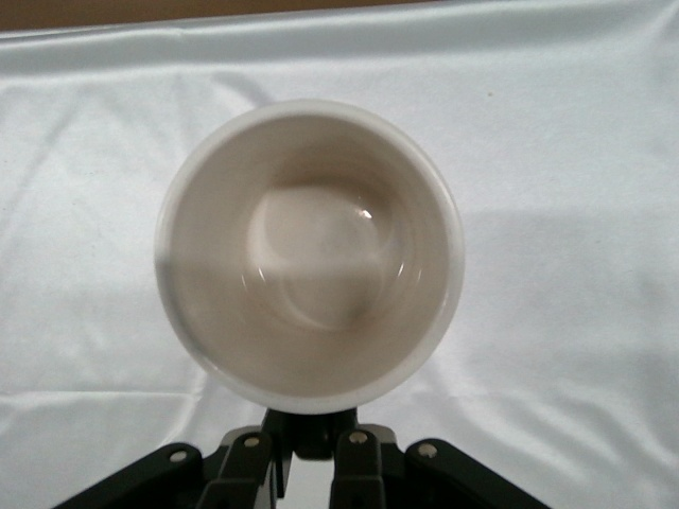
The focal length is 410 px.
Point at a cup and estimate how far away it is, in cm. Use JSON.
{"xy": [310, 249], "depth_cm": 19.9}
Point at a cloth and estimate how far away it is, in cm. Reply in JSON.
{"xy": [541, 105], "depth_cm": 33.5}
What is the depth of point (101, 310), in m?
0.396
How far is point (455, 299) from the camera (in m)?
0.145
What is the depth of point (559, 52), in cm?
33.2
